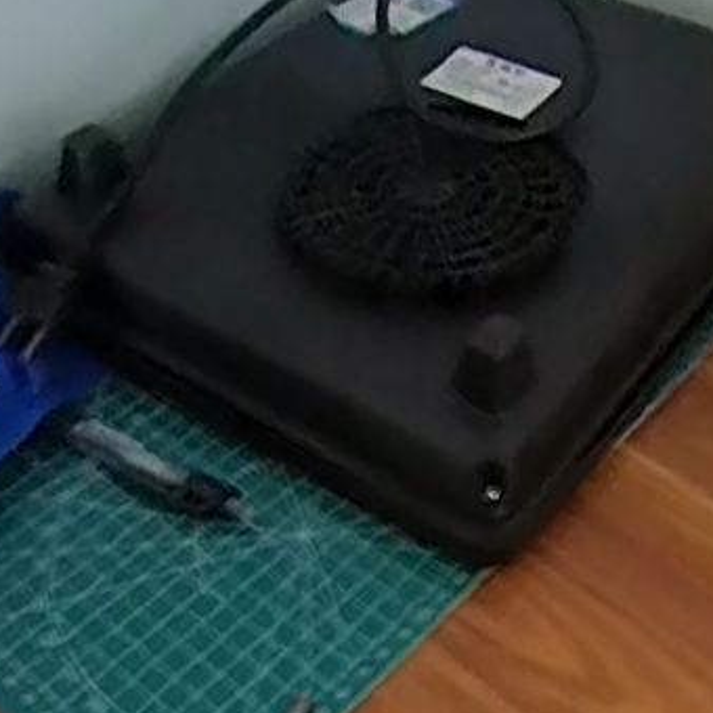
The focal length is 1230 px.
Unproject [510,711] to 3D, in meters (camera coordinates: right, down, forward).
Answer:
(0.048, 0.111, 0.389)

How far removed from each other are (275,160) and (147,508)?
0.151m

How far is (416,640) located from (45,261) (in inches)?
8.28

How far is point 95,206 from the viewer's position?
1.649ft

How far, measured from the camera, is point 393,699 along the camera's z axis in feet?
1.288

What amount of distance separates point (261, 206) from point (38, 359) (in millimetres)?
106

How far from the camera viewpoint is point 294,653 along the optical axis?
40.7cm

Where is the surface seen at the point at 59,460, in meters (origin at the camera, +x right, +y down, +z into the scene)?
(-0.112, 0.039, 0.471)

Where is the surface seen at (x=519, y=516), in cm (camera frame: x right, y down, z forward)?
(5.8, 5.7, 43.7)

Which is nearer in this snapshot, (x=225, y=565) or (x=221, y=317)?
(x=225, y=565)

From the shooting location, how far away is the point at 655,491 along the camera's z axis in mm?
444

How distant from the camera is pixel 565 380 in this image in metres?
0.453

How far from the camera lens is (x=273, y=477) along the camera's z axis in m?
0.466

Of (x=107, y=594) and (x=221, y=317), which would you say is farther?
(x=221, y=317)

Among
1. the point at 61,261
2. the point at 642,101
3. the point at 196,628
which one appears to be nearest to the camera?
the point at 196,628

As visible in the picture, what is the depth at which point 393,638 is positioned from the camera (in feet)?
1.346

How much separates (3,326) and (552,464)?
217 mm

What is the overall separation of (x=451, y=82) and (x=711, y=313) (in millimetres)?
161

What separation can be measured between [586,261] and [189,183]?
0.538 ft

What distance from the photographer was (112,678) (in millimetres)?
403

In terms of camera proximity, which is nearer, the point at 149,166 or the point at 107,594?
the point at 107,594

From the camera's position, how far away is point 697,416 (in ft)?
1.555

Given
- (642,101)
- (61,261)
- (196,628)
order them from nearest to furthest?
(196,628), (61,261), (642,101)
